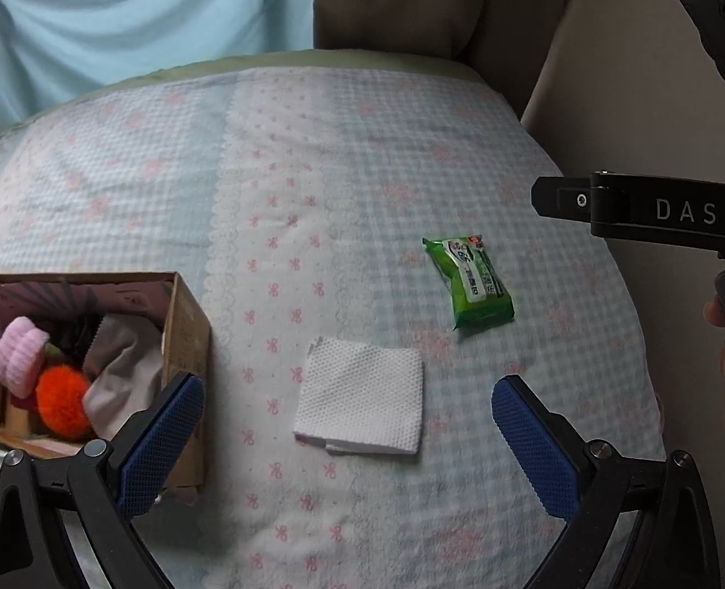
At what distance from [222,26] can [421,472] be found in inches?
43.06

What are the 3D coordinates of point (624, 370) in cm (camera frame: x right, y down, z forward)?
(33.3, 10.1, 33.6)

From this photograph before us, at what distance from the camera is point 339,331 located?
0.34m

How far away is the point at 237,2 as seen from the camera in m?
0.63

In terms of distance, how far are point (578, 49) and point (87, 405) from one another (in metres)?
1.02

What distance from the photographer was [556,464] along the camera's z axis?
6.9cm

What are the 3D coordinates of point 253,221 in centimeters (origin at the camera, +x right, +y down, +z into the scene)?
(-13.2, -8.8, 39.6)

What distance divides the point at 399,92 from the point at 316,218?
13.21 inches

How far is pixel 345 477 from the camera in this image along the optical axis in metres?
0.28

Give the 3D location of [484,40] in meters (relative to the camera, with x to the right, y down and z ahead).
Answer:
(0.301, -0.600, 0.615)

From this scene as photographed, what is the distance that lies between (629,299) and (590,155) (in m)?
0.39

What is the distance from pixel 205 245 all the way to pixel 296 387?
7.89 inches

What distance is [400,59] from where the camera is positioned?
63.5 cm

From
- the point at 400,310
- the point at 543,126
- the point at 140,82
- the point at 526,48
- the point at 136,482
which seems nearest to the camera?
the point at 136,482

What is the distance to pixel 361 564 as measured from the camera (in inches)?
9.23

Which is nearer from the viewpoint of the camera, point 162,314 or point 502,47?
point 162,314

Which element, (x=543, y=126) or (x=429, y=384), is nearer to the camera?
(x=429, y=384)

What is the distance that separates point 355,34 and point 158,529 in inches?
37.11

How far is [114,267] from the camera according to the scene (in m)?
0.35

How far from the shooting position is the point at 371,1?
1.785 feet

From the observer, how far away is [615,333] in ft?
1.18

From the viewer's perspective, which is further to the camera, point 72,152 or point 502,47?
point 502,47

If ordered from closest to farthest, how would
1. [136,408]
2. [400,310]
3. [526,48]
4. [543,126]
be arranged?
1. [136,408]
2. [400,310]
3. [526,48]
4. [543,126]
